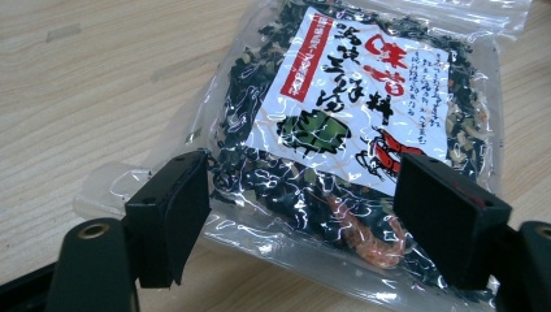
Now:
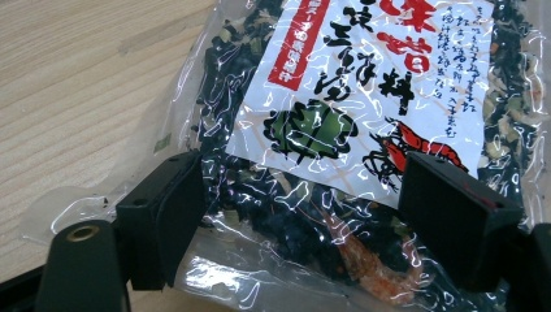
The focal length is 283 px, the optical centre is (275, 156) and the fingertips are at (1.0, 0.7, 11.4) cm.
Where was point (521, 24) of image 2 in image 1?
[469, 68]
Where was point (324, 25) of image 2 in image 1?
[322, 57]
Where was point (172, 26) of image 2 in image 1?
[195, 61]
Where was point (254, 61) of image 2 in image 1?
[269, 78]
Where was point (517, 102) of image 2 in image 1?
[470, 121]
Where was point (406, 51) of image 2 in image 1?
[385, 80]
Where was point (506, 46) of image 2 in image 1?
[459, 82]
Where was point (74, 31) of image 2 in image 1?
[116, 62]
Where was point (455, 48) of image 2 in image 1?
[422, 81]
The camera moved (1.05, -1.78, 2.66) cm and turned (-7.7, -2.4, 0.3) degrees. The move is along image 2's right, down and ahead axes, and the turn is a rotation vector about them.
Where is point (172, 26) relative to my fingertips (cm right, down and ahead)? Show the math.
Match in image 1: (195, 61)
Lens distortion: small
With the camera's turn undone = (195, 61) rotated by (7.7, 2.4, -0.3) degrees = (203, 18)
Shift in x = 203 − 172 = 31 px
Pixels from centre = 203 − 275 = -72 px
Depth = (focal length × move right − pixels from centre × move ahead) ÷ shift = (283 × 1.05 − (-72) × 2.66) ÷ 31 = (297.15 − (-191.52)) ÷ 31 = 488.67 ÷ 31 = 15.8 cm
Right of the camera = (x − centre x) × depth ÷ focal length = (172 − 275) × 15.8 ÷ 283 = -5.8 cm
Down from the camera = (y − centre y) × depth ÷ focal length = (26 − 156) × 15.8 ÷ 283 = -7.3 cm
Offset = (right, down, depth) − fingertips = (-5.8, -7.3, 15.8) − (1.0, 0.7, 11.4) = (-6.8, -8.0, 4.4) cm
Between the fingers? no
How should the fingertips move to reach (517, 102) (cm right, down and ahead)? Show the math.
Match in image 1: (470, 121)
Lens distortion: small
With the camera's turn undone = (470, 121) rotated by (7.7, 2.4, -0.3) degrees = (493, 79)
Shift in x = 493 − 517 = -24 px
Pixels from centre = 493 − 275 = 218 px
Depth = (focal length × move right − pixels from centre × move ahead) ÷ shift = (283 × 1.05 − 218 × 2.66) ÷ (-24) = (297.15 − 579.88) ÷ (-24) = -282.73 ÷ (-24) = 11.8 cm
Right of the camera = (x − centre x) × depth ÷ focal length = (517 − 275) × 11.8 ÷ 283 = 10.1 cm
Down from the camera = (y − centre y) × depth ÷ focal length = (102 − 156) × 11.8 ÷ 283 = -2.3 cm
Offset = (right, down, depth) − fingertips = (10.1, -2.3, 11.8) − (1.0, 0.7, 11.4) = (9.1, -3.0, 0.4) cm
Between the fingers? no
